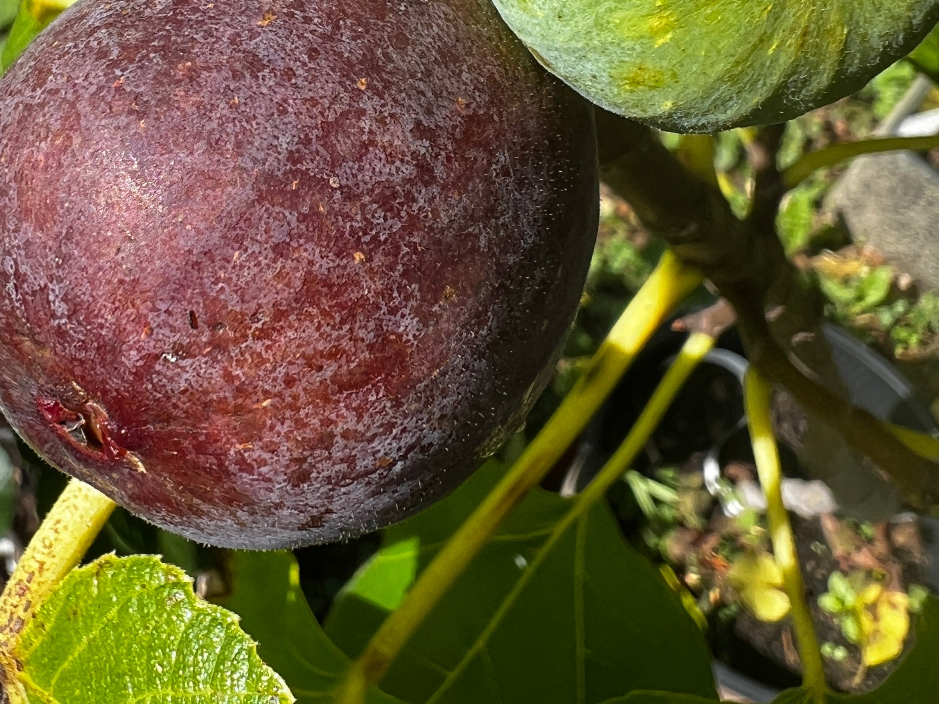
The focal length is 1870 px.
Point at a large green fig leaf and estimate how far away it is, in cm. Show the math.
Location: (528, 627)
Opposite edges: (336, 604), (706, 650)
Apparent size = sqrt((706 - 336)^2 + (650 - 604)^2) = 373 px
Physical size: about 4.7 cm
Distance = focal length * physical size / apparent size = 1870 * 4.7 / 373 = 23.6 cm
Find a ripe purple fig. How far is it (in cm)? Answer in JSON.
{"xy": [279, 226], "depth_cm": 14.8}
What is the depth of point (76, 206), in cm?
15.2
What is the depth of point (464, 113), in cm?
15.4
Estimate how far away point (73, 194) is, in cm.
15.2
